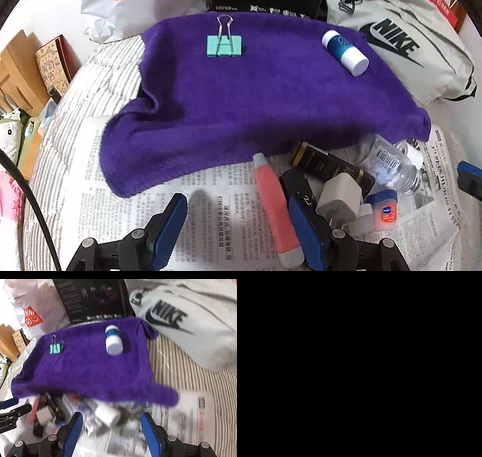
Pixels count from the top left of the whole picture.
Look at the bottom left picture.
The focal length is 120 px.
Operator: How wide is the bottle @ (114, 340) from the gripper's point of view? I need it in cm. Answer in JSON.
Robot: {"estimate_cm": 3}
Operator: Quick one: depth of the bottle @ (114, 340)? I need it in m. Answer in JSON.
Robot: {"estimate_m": 0.24}
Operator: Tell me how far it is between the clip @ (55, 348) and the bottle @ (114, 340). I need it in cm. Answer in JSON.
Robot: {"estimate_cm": 19}
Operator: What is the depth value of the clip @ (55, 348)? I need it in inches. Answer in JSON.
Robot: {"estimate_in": 12}
